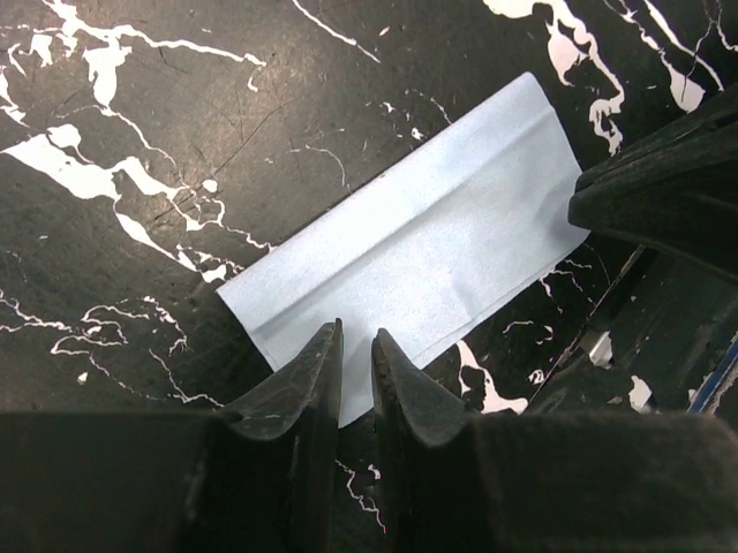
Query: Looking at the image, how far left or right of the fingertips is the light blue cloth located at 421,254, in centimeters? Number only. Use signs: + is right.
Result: +2.3
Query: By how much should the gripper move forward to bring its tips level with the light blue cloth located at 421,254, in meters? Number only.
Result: 0.031
